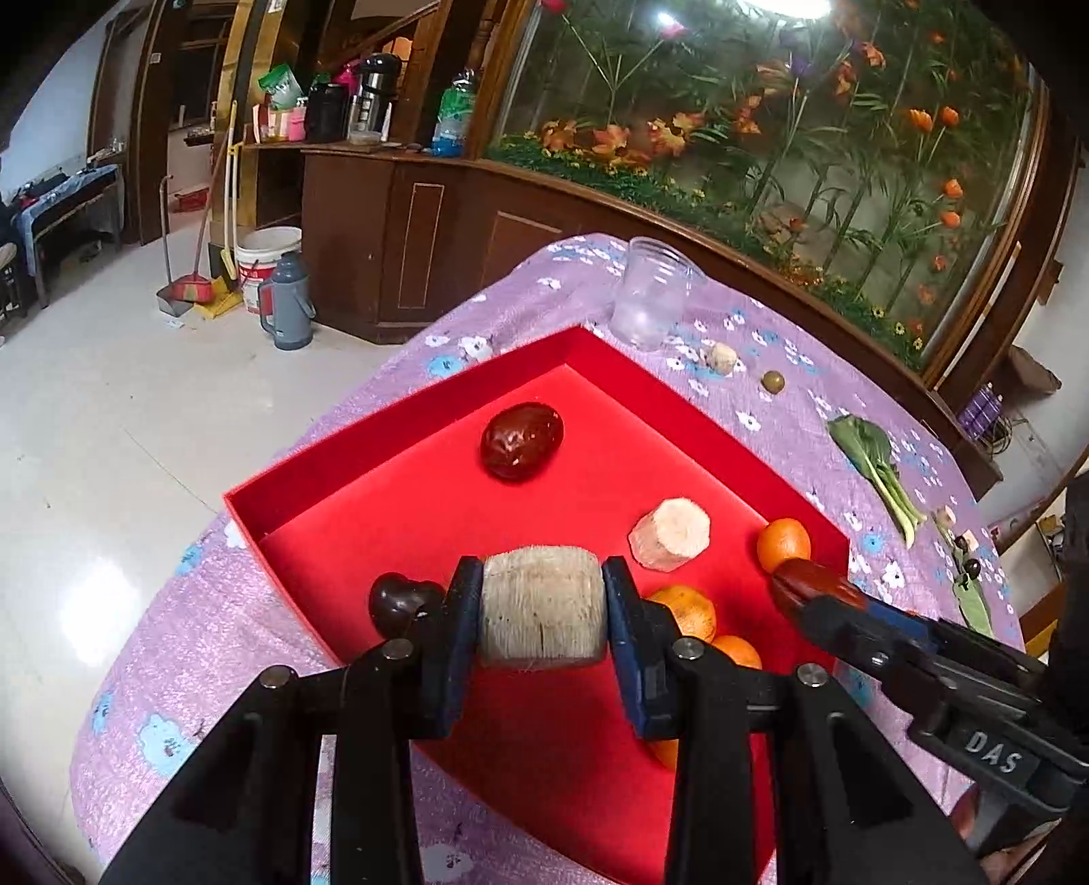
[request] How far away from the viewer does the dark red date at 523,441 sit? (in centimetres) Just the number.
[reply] 19
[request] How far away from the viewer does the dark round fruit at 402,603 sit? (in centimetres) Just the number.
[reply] 13
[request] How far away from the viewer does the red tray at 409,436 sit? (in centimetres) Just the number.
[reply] 19
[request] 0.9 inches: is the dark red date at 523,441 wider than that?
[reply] Yes.
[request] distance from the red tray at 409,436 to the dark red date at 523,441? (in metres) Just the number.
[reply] 0.05
